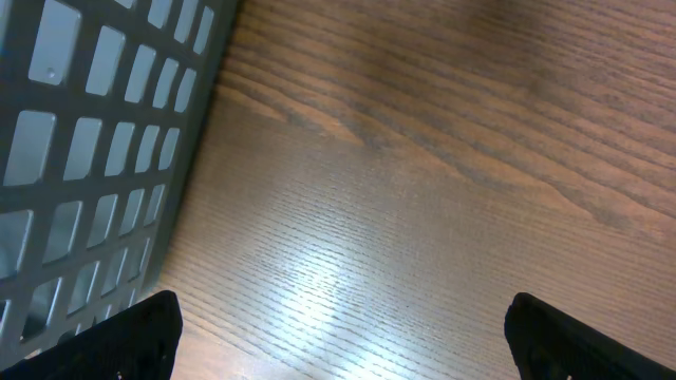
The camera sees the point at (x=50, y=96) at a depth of 114 mm.
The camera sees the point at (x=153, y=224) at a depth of 223 mm.
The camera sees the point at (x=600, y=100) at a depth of 224 mm.
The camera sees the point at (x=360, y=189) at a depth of 249 mm.
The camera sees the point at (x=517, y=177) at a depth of 235 mm.
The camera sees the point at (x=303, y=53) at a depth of 247 mm.
